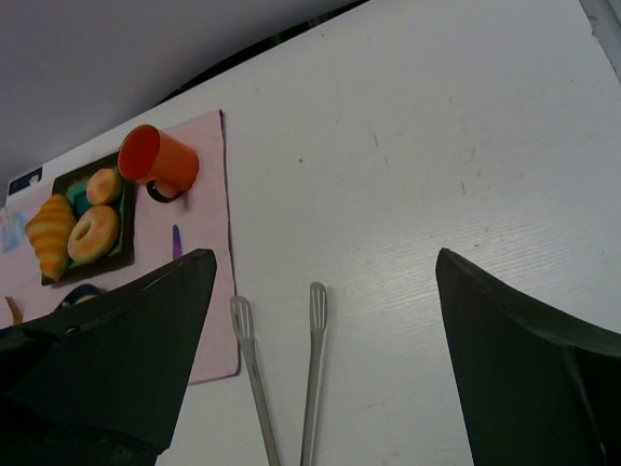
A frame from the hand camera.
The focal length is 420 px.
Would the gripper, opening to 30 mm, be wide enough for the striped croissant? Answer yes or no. No
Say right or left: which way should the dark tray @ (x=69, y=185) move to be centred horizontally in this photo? right
